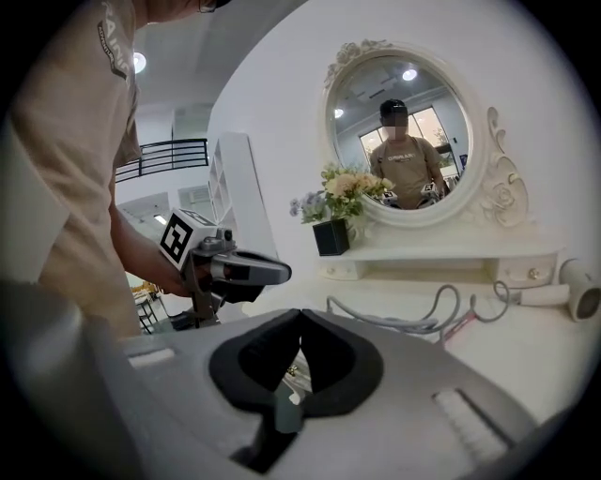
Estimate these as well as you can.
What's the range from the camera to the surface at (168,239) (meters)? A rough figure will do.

0.16 meters.

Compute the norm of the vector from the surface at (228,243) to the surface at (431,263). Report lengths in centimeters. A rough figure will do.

54 centimeters.

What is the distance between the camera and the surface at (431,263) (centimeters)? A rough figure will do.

35 centimeters.

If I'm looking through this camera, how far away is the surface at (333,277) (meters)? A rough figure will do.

0.51 meters.

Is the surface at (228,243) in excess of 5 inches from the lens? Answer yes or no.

Yes.

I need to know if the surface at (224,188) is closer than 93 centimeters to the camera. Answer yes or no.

No.

